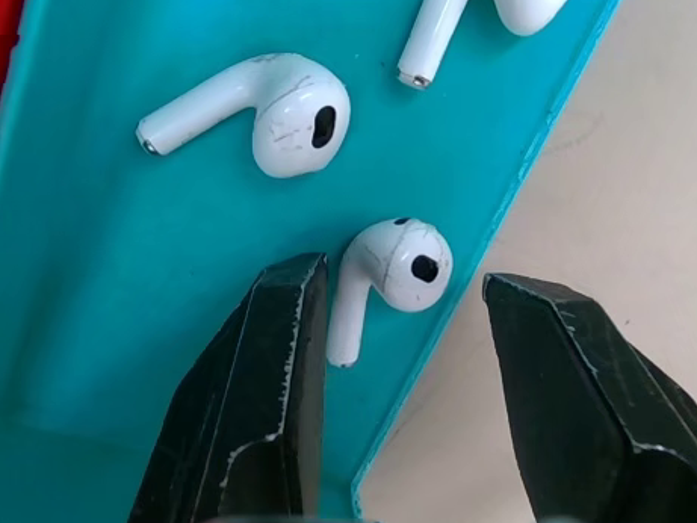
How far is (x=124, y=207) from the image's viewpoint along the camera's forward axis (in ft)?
0.33

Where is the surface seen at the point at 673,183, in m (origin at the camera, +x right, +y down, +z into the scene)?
(0.061, -0.015, 0.110)

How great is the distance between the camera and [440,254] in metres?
0.10

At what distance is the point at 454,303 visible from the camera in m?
0.11

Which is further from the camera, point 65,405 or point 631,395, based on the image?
point 65,405

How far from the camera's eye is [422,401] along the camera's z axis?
116mm

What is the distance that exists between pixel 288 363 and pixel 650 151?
0.08 meters

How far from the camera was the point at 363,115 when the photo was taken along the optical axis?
97mm

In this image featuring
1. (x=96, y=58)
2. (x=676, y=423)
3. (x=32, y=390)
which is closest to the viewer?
(x=676, y=423)

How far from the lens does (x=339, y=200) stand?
10.1 cm

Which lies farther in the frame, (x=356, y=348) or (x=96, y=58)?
(x=356, y=348)

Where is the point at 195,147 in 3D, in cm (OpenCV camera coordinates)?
(-2.4, -1.8, 9.6)

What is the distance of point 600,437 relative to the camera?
0.215 feet

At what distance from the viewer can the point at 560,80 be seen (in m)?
0.10

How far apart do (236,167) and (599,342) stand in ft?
0.20

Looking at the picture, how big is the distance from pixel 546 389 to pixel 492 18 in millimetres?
59

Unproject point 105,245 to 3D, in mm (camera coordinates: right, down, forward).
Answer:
(-41, -3, 101)

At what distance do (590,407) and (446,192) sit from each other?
5.0 cm

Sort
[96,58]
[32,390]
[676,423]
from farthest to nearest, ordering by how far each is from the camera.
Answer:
[32,390]
[96,58]
[676,423]

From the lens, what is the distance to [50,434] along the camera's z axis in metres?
0.11

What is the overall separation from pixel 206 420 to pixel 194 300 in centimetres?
4.5

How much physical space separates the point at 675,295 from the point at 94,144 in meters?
0.11

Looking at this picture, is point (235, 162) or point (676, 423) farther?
point (235, 162)
